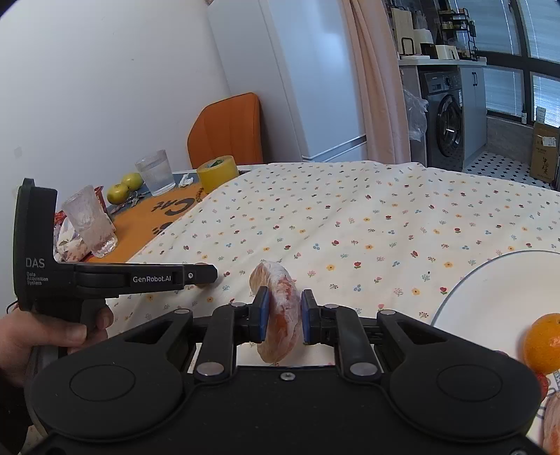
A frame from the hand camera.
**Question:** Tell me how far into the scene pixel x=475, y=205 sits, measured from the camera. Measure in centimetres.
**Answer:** Approximately 26.0 centimetres.

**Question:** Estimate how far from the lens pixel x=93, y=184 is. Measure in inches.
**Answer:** Approximately 37.7 inches.

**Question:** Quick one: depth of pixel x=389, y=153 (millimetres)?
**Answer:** Approximately 1077 millimetres.

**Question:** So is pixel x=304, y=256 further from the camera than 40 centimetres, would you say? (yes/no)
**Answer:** No.

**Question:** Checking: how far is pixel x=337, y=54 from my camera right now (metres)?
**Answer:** Approximately 0.839 metres.

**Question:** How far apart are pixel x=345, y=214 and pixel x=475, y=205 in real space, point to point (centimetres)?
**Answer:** Approximately 17.0 centimetres.

